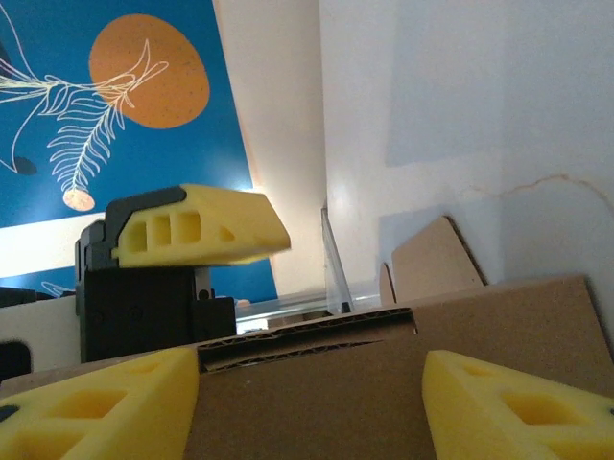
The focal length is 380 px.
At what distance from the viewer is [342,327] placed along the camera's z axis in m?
0.106

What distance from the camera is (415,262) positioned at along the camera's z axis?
0.248 meters

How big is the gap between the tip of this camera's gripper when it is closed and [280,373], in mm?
9

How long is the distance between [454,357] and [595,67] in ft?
0.261

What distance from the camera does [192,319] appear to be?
174mm

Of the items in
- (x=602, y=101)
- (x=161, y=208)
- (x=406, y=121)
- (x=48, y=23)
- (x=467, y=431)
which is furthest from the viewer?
(x=48, y=23)

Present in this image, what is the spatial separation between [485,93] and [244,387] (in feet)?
0.433

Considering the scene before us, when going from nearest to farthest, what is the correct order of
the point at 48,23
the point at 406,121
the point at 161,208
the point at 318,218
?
1. the point at 161,208
2. the point at 406,121
3. the point at 48,23
4. the point at 318,218

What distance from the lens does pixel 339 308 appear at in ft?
2.260

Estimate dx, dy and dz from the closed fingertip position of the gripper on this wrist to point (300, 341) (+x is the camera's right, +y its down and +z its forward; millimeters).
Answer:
(-3, -2, 12)

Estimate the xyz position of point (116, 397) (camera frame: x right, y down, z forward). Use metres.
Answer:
(-0.036, 0.032, 0.071)

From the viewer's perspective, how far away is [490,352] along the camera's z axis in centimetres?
10.1

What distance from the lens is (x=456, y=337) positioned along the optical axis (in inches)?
3.98

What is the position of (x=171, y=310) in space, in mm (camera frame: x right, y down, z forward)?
(-60, 36, 168)

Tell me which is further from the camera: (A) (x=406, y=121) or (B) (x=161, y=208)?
(A) (x=406, y=121)

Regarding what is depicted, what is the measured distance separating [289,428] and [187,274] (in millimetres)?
102

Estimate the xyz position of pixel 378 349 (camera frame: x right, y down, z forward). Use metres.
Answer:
(0.019, 0.032, 0.099)

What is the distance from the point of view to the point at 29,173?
0.612 m

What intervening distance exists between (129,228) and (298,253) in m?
0.701

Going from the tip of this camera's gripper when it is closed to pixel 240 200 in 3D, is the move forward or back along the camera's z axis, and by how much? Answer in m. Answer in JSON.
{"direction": "forward", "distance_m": 0.037}

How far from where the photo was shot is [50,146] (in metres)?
0.585

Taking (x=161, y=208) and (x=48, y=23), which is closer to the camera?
(x=161, y=208)

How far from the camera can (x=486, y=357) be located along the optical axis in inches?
3.95

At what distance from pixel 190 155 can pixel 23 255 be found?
41.3cm

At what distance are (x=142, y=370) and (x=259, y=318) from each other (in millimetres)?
826

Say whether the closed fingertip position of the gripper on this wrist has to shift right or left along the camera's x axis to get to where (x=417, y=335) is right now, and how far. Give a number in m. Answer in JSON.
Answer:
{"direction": "right", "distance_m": 0.029}

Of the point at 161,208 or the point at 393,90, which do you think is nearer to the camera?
the point at 161,208
